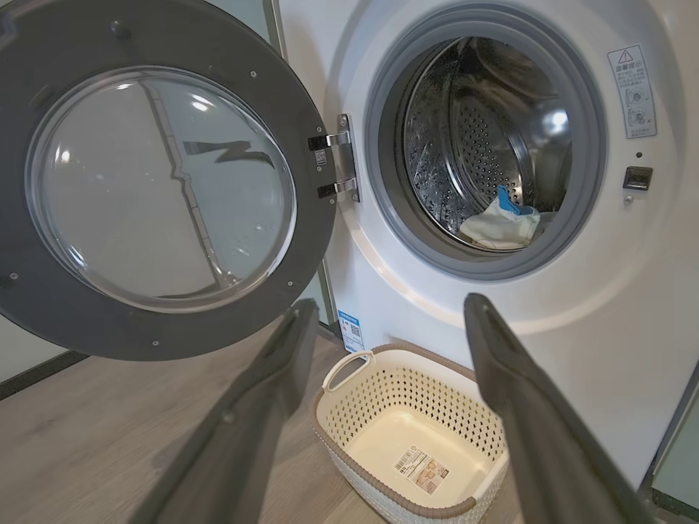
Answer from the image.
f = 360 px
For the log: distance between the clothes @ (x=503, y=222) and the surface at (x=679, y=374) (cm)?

34.2 centimetres.

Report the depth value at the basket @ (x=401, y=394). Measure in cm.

68.3 centimetres.

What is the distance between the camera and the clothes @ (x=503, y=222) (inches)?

23.9 inches.

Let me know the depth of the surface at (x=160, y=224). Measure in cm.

46.9 centimetres.

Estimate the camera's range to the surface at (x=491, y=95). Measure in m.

0.681 metres.

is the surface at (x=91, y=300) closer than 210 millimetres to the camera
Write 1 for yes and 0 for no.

0

